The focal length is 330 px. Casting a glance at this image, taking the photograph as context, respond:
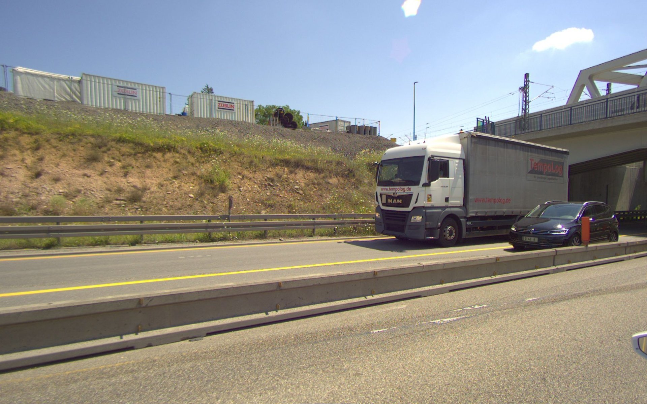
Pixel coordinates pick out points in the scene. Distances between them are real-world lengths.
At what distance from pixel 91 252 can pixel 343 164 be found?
15846 mm

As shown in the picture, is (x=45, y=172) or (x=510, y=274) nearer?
(x=510, y=274)

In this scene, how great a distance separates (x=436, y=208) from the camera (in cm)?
1103

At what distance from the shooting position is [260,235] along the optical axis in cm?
1216

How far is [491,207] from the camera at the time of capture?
1252 centimetres

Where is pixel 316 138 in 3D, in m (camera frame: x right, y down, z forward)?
(-0.99, -6.68, 34.78)

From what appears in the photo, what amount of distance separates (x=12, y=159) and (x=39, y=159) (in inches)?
33.2

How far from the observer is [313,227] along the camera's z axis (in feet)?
43.5

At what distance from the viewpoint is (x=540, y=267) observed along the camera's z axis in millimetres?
7196

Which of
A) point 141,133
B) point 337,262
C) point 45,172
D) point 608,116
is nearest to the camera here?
point 337,262

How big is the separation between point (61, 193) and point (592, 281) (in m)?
17.0

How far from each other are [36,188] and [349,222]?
1235 cm

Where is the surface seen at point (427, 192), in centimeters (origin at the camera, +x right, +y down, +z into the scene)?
(332, -37, 1088)

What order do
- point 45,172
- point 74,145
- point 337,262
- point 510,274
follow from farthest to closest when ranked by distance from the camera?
point 74,145 → point 45,172 → point 337,262 → point 510,274

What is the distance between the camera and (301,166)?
20248 millimetres

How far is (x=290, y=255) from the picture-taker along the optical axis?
28.5 ft

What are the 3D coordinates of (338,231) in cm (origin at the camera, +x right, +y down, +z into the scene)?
(53, 106, 1349)

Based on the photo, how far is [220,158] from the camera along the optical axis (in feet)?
59.7

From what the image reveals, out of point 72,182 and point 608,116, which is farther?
point 608,116

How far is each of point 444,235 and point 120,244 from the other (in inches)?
401

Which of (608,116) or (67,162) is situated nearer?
(67,162)

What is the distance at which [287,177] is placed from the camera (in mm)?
19123

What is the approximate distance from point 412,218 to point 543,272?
4754mm
